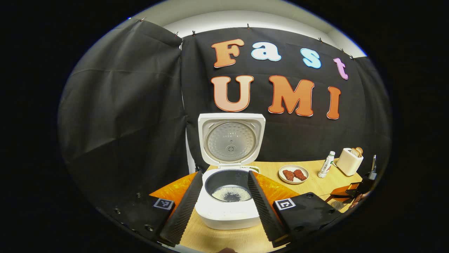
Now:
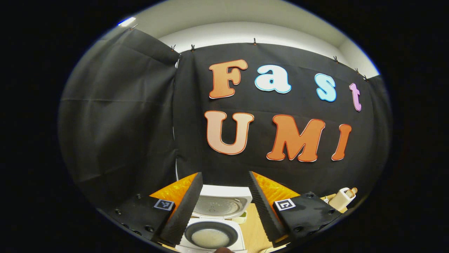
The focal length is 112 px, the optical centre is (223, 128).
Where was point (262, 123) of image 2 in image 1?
[261, 83]
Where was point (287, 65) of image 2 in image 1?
[276, 42]
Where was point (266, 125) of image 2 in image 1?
[265, 84]
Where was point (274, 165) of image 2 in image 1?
[276, 119]
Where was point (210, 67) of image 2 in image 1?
[212, 45]
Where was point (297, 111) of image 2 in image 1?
[289, 74]
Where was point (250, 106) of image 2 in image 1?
[249, 71]
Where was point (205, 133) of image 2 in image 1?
[212, 96]
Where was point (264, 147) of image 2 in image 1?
[265, 102]
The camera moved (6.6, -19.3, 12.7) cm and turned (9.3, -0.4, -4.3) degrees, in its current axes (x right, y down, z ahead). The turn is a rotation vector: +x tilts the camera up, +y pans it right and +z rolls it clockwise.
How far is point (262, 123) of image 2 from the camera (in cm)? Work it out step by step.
Same point in image 1: (261, 83)
Lens distortion: too large to triangulate
Estimated depth ≈ 64.3 cm
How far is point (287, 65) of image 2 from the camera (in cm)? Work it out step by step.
Same point in image 1: (276, 42)
Lens distortion: too large to triangulate
Estimated depth ≈ 59.0 cm
